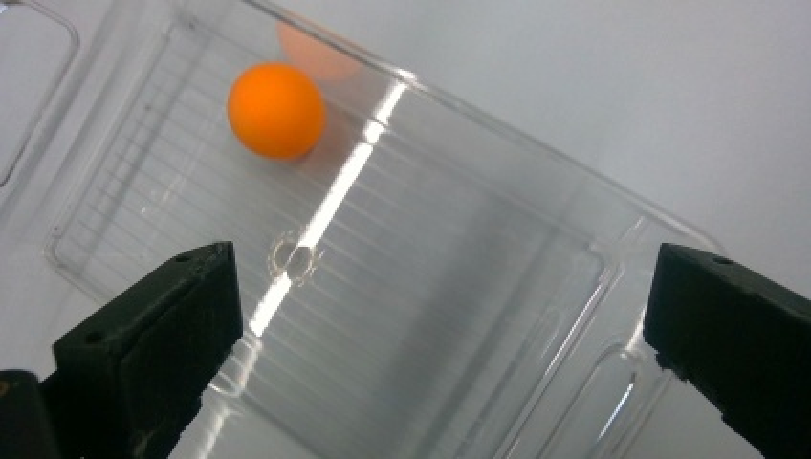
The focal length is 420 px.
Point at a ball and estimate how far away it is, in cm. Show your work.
Position in the image: (278, 109)
Edge pixels: (226, 110), (326, 110)
Apparent size = 326 - 226 = 100 px
Real size ≈ 4.1 cm
Distance = focal length · real size / apparent size = 420 · 4.1 / 100 = 17.2 cm
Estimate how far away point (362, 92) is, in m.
0.204
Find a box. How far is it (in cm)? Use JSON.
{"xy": [498, 316], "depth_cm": 18.7}
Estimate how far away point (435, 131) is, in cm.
19.7
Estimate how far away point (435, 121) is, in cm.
19.7
